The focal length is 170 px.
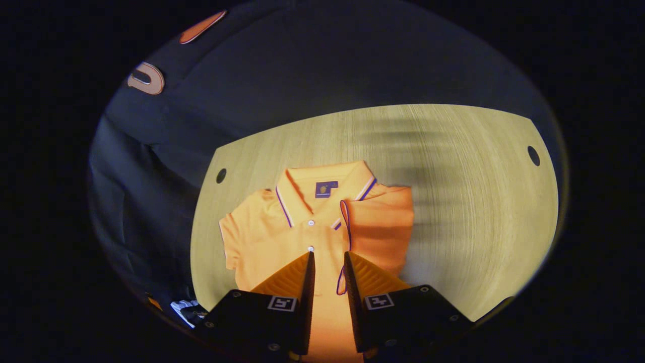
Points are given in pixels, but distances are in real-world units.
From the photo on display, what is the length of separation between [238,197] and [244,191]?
2.6 cm

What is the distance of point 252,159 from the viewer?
38.5 cm

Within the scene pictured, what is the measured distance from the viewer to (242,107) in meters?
0.327

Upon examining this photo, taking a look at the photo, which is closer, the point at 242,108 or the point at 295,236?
the point at 295,236

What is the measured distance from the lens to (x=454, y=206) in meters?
0.169

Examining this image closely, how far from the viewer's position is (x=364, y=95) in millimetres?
272

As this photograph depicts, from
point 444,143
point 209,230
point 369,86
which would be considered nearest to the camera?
point 444,143

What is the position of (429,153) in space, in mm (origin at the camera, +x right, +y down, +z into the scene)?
(171, -59, 216)

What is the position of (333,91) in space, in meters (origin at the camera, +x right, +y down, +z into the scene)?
(0.022, -0.215, 0.271)

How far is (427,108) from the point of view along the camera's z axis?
9.61 inches

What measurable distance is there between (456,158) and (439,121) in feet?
0.311

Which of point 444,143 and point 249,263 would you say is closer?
point 444,143

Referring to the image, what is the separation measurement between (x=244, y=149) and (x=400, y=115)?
1.357 feet

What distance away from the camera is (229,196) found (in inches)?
14.37

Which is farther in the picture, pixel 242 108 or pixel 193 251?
pixel 193 251

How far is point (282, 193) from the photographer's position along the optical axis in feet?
0.922

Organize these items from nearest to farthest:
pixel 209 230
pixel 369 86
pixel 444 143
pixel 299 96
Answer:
pixel 444 143 → pixel 369 86 → pixel 299 96 → pixel 209 230

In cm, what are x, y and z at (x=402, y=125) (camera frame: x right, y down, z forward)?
(14.8, -12.8, 25.5)

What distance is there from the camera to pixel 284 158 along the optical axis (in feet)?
1.101

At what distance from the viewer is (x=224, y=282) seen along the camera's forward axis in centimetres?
28.2

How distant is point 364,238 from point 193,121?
1.962 feet

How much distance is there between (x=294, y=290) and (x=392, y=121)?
32.1 centimetres

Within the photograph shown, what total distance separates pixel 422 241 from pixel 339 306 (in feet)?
0.539
